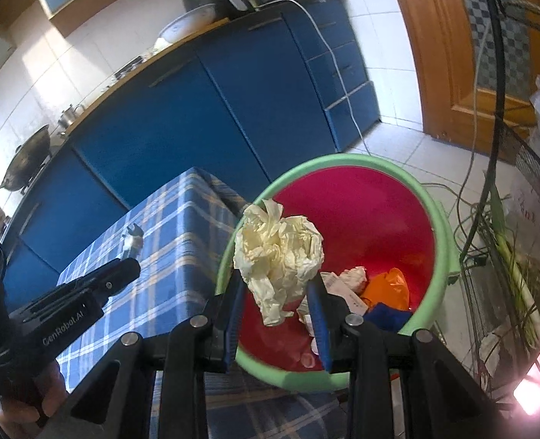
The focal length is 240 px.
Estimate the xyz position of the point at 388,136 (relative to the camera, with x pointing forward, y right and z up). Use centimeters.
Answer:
(107.2, 62.7, 43.7)

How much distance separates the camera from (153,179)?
0.677 meters

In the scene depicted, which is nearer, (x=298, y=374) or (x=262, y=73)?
(x=298, y=374)

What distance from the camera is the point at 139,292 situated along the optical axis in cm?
25.1

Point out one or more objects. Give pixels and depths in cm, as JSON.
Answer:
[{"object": "crumpled cream paper ball", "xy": [279, 250], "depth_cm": 11.9}]

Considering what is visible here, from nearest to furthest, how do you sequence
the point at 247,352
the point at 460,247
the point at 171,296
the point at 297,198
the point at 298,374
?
the point at 298,374 → the point at 247,352 → the point at 171,296 → the point at 297,198 → the point at 460,247

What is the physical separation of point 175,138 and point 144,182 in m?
0.170

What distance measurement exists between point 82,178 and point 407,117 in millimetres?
1447

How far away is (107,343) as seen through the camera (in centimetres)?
21.7

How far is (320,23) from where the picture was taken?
2.349ft

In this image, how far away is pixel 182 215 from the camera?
31.5 cm

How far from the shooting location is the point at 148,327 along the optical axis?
0.206 metres

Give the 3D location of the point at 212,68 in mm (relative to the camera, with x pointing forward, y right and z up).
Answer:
(617, -187, 478)

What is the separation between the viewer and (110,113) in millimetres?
508

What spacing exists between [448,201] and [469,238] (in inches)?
14.85

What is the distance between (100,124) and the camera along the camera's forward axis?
1.654 feet

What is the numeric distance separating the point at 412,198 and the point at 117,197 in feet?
2.487

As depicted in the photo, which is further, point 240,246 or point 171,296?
point 171,296
